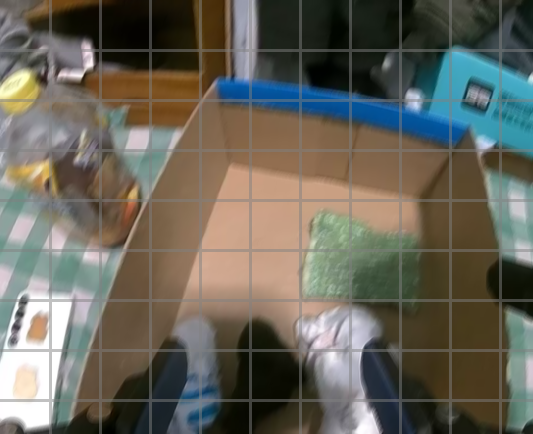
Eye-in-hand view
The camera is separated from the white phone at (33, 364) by 0.24 metres.
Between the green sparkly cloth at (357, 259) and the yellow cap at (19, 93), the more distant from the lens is the green sparkly cloth.
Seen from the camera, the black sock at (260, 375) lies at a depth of 0.21 metres.
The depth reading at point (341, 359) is 0.21 metres.
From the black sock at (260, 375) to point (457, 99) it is 0.50 metres.
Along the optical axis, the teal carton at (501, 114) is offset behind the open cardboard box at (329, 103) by 0.18 metres.
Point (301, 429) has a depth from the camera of 0.22 metres.
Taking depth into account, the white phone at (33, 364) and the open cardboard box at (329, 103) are 0.35 metres apart.
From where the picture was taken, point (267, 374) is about 0.21 metres away.
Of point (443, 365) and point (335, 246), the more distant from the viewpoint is point (335, 246).
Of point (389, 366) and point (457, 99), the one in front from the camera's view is point (389, 366).
